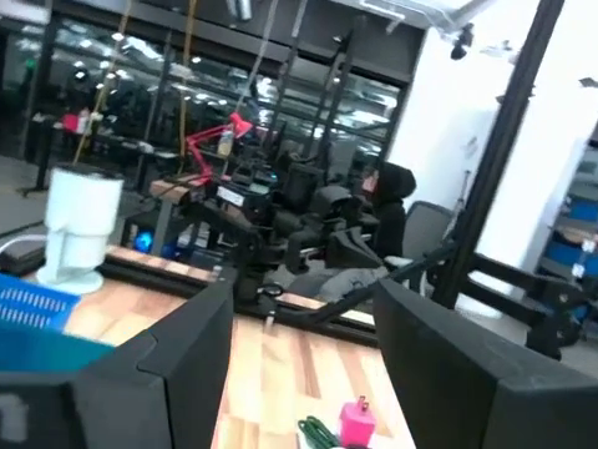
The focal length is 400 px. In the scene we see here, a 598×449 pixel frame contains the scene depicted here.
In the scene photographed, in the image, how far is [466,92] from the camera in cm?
439.3

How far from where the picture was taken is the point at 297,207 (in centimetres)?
67.8

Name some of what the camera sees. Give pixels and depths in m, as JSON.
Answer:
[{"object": "pink block", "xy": [355, 422], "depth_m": 0.434}]

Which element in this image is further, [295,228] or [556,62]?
[556,62]

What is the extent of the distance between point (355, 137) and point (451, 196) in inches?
48.12

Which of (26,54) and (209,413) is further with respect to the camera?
(26,54)

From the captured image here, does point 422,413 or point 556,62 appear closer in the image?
point 422,413

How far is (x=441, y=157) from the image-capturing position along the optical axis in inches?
175.51

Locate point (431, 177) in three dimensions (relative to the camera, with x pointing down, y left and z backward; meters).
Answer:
(-0.506, -1.429, -4.487)

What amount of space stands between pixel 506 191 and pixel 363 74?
196.4cm

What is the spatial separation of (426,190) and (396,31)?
70.69 inches

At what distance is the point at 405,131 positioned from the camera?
14.637 ft

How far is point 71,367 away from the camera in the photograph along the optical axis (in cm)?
39.4

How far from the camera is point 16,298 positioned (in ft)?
1.598

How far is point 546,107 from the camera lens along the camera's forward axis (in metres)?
4.038

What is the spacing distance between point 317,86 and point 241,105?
822 millimetres

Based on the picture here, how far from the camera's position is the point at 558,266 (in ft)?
13.561

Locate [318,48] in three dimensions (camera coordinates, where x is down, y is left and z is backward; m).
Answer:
(-1.886, -0.200, -4.350)
